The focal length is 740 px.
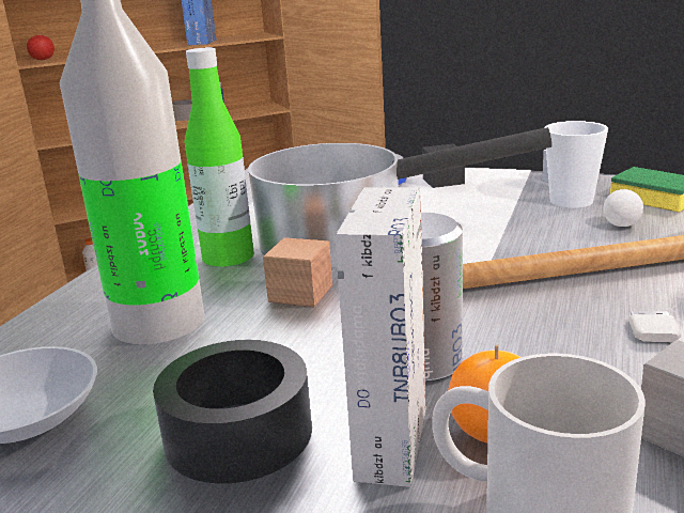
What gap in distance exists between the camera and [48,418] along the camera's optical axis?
0.524 meters

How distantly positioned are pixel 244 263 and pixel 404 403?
0.416m

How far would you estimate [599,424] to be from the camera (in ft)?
1.447

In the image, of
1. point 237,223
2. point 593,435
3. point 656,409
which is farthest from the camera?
point 237,223

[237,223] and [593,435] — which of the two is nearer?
[593,435]

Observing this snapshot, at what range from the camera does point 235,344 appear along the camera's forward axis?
56.4cm

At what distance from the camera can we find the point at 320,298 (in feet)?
2.396

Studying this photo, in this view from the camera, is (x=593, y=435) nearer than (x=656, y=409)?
Yes

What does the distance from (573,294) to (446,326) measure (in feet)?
0.662

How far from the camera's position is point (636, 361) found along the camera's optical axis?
0.595m

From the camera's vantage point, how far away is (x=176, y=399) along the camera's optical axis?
0.500 m

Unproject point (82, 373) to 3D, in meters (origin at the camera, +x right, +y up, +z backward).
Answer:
(-0.209, -0.094, -0.596)

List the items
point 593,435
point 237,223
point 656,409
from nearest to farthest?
point 593,435 < point 656,409 < point 237,223

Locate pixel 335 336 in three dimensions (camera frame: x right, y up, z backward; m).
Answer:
(-0.006, -0.071, -0.664)

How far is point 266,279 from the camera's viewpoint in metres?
0.725

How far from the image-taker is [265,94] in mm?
2626

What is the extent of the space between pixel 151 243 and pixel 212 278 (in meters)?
0.166

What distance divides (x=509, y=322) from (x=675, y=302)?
0.157 m

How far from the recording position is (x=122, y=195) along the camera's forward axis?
24.29 inches

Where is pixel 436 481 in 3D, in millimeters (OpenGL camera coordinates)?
(61, -145, -479)

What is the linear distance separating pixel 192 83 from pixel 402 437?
464mm

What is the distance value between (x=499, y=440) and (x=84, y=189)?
0.413m
